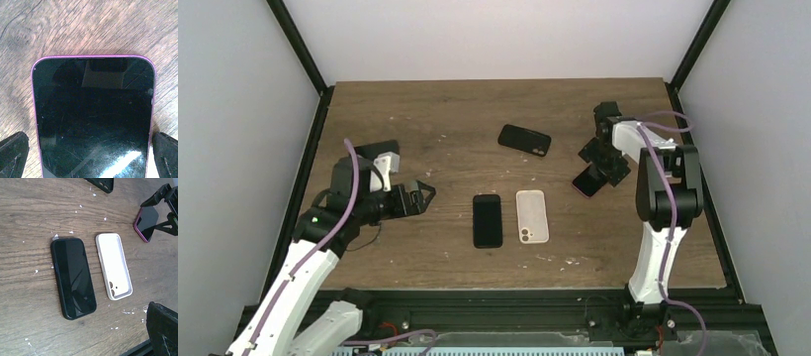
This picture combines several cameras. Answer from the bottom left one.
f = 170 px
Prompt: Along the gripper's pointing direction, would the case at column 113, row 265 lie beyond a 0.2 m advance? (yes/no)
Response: yes

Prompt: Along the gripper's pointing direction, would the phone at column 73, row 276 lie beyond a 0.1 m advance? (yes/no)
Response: yes

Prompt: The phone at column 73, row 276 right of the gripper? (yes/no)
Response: yes

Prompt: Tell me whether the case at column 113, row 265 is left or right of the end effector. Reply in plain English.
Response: Relative to the end effector, the case at column 113, row 265 falls on the right.

